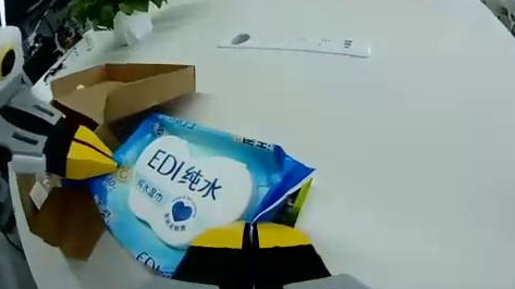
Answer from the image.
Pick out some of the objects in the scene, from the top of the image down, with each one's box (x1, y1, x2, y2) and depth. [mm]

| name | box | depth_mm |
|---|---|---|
| white power strip | [218, 34, 371, 58] | 344 |
| brown cardboard box | [17, 64, 195, 260] | 331 |

